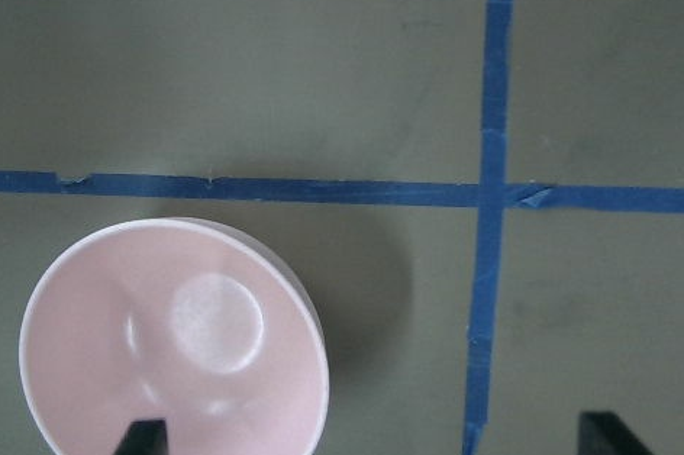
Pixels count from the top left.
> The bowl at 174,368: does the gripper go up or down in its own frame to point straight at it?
down
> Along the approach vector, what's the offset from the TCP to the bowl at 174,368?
13.3 centimeters
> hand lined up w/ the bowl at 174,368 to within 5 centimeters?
no
